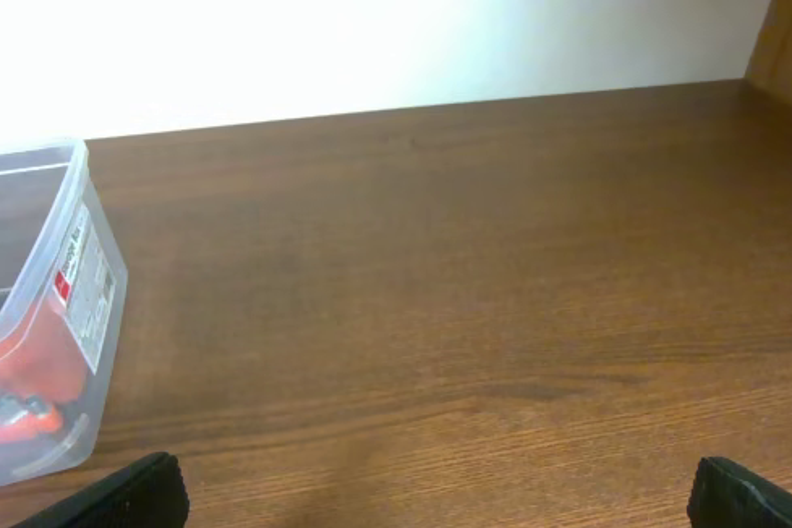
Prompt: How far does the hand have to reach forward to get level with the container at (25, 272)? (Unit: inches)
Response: 5.1 in

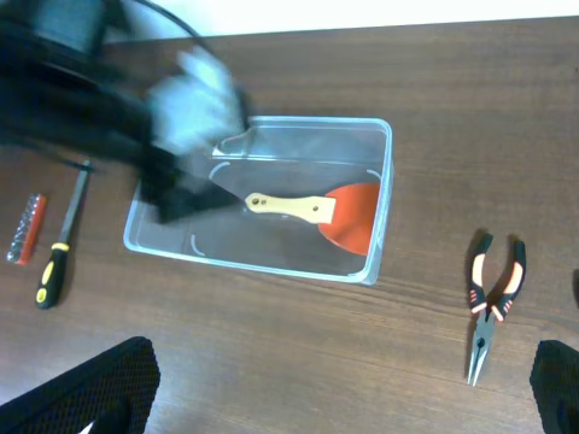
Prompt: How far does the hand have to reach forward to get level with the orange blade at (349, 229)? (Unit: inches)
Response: 14.7 in

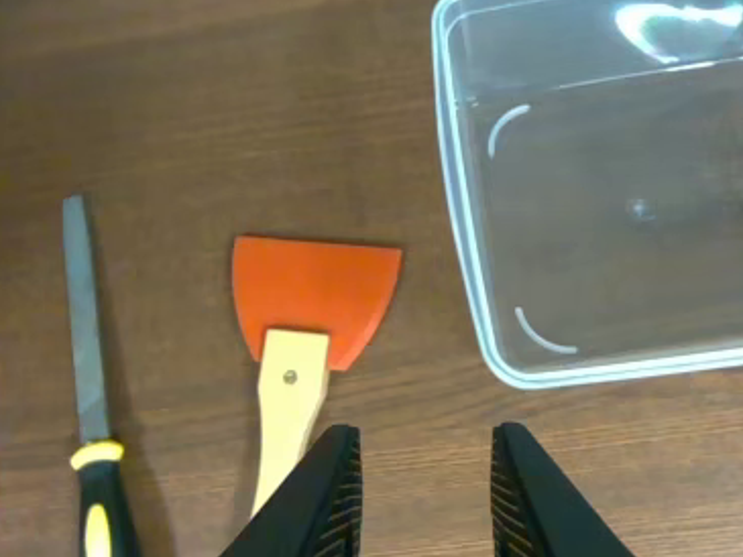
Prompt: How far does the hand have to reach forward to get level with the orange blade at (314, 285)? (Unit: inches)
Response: 9.8 in

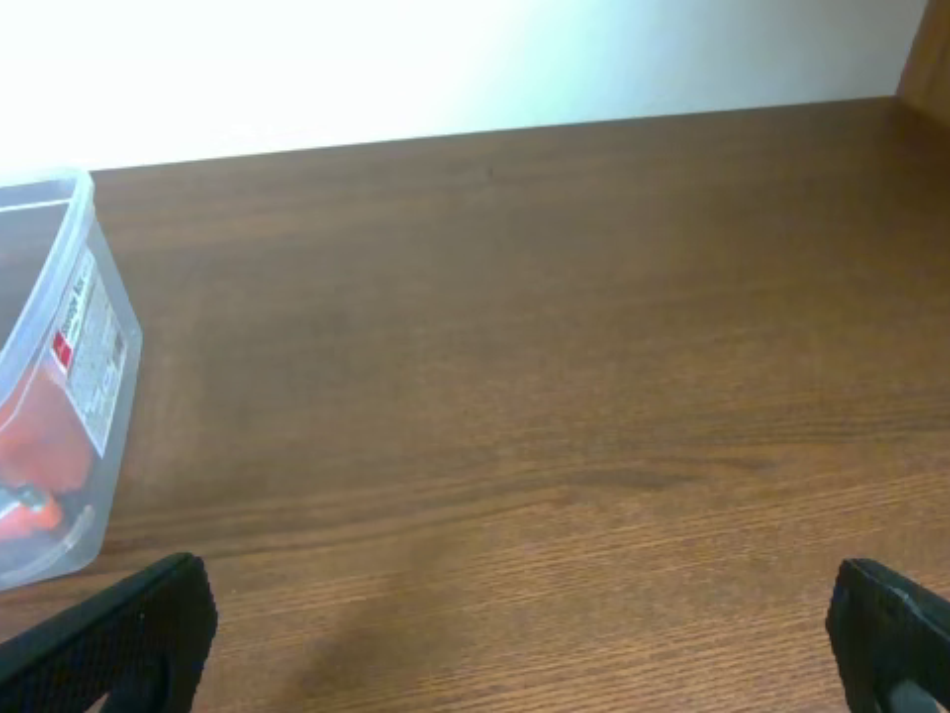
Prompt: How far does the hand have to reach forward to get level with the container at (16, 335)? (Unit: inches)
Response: 5.1 in

